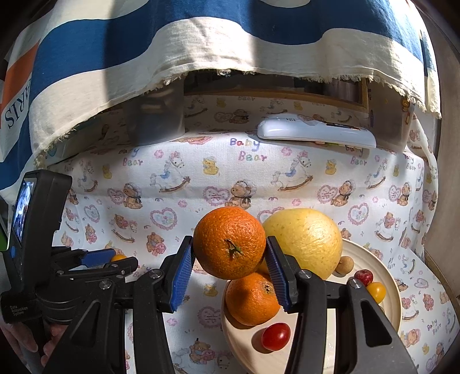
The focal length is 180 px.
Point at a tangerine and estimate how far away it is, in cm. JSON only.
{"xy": [229, 239], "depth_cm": 10.1}
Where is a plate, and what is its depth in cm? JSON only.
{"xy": [243, 339], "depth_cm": 11.4}
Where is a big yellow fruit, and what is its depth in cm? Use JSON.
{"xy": [305, 234], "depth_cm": 12.8}
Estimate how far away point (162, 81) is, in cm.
10.1
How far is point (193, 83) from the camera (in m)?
0.276
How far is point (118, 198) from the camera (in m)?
0.196
